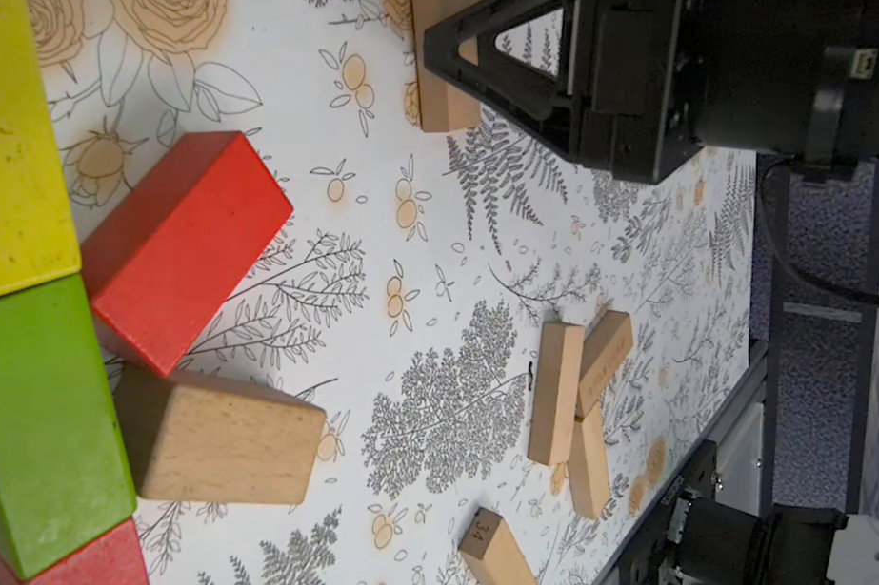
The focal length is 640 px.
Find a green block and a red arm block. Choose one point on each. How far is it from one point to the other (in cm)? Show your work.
Green block: at (13, 350), depth ≈ 13.8 cm
Red arm block: at (198, 220), depth ≈ 16.8 cm
Offset in the image plane ≈ 4.3 cm
Depth offset = 16.8 - 13.8 = 3.0 cm
Straight-line distance = sqrt(offset in the image plane^2 + depth offset^2) = sqrt(4.3^2 + 3.0^2) = 5.2 cm
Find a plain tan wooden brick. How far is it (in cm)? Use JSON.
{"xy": [223, 438], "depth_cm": 18.0}
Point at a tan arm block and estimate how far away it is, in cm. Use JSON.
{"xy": [610, 339], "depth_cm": 40.3}
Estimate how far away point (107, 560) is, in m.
0.159
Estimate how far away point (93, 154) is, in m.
0.176
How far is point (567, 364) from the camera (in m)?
0.361
